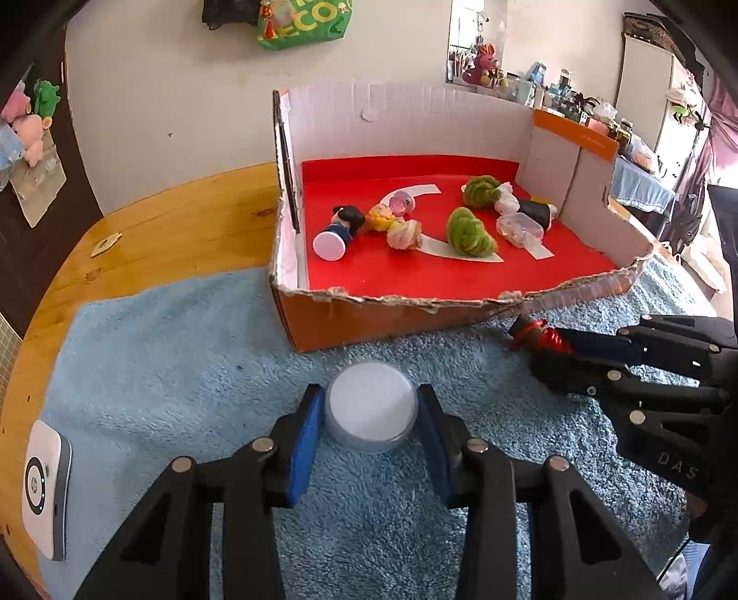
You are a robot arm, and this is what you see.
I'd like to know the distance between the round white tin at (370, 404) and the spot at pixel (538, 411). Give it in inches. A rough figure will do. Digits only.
3

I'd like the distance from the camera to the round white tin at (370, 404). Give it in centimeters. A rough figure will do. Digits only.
11

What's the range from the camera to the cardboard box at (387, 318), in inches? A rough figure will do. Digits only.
5

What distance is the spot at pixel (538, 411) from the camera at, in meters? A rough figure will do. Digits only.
0.12

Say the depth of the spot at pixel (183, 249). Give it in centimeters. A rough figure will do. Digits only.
21

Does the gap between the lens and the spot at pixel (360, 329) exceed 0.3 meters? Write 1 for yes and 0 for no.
0

